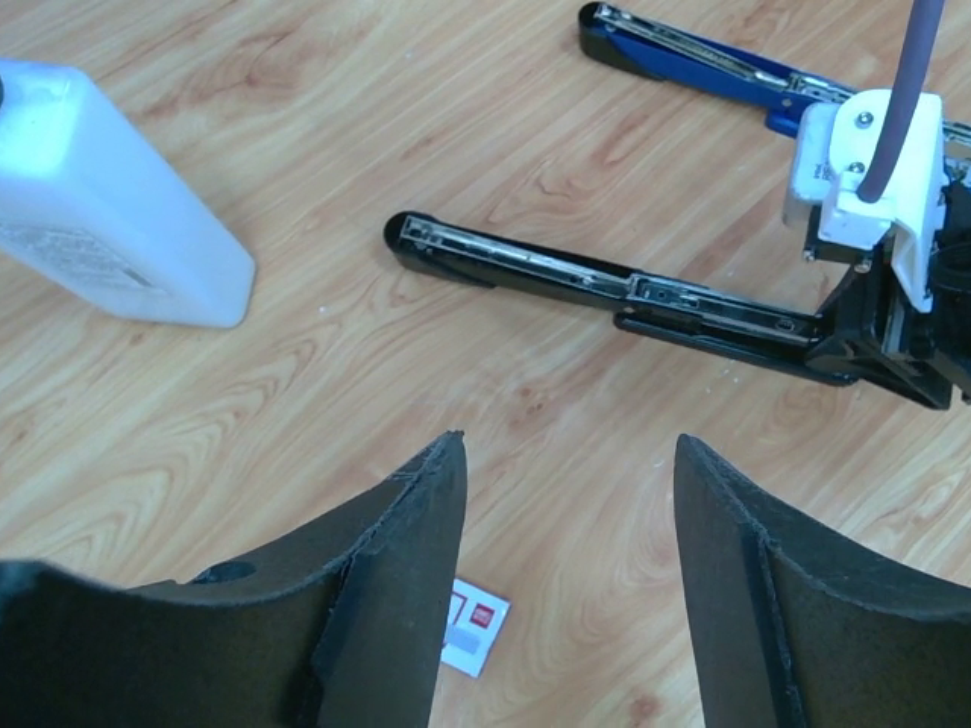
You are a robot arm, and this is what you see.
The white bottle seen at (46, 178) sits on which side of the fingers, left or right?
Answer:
That's left.
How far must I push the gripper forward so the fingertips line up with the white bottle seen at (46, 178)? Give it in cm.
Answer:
I'd say 11.1 cm.
